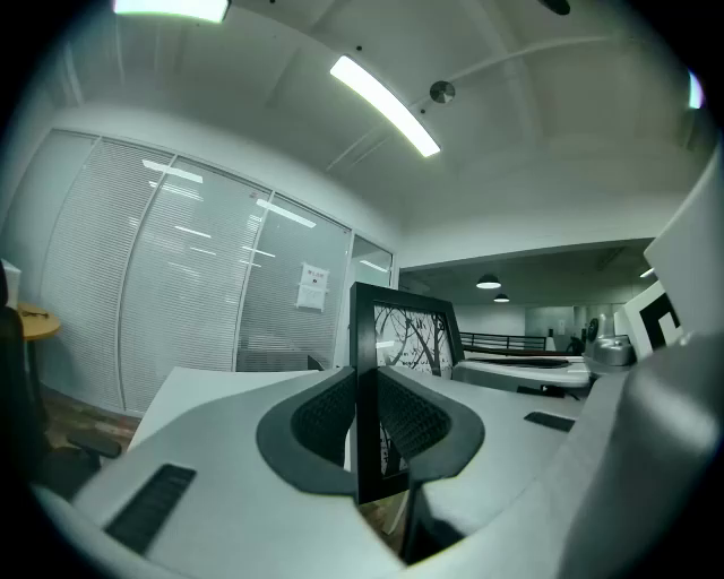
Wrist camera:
is the surface at x=369, y=318 more distant from the lens than the surface at x=401, y=270
Options: Yes | No
No
is the surface at x=362, y=214 more distant from the lens than the surface at x=295, y=347
Options: Yes | No
Yes
is the surface at x=465, y=184 more distant from the lens than the surface at x=487, y=255
Options: Yes | No
Yes
How far do you reckon the surface at x=362, y=214 is from the surface at x=401, y=270?
Options: 2.4 feet | 4.3 feet | 7.7 feet | 1.3 feet
4.3 feet
Distance of the surface at x=253, y=215 from camera < 3 feet?
Options: No | Yes
No
I need the actual distance from the surface at x=253, y=215 to the surface at x=487, y=255, not the on-screen one.
Options: 17.1 feet | 9.5 feet
9.5 feet
